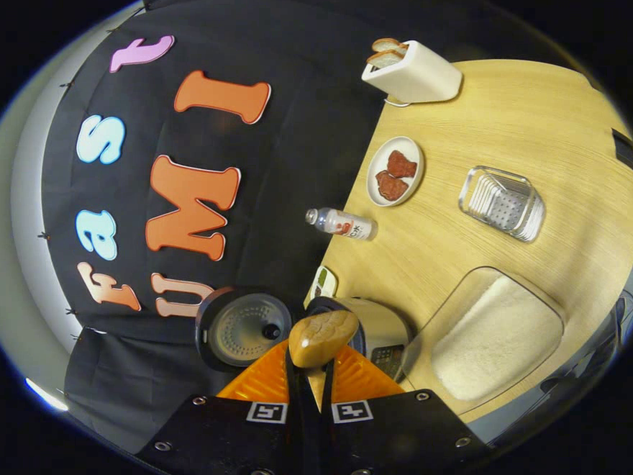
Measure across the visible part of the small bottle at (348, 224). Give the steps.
Real size ≈ 20.0 cm
Edges: (305, 215), (376, 231)
Size in the image = √((376 - 305)² + (231 - 215)²) = 73 px
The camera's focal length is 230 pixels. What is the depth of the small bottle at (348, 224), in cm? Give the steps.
Depth = focal length × real size / size in the image = 230 × 20.0 / 73 = 63.0 cm
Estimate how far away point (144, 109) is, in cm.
49.1
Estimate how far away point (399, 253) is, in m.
0.522
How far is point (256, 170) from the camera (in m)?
0.699
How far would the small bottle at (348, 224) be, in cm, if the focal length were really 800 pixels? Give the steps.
Depth = focal length × real size / size in the image = 800 × 20.0 / 73 = 219.2 cm
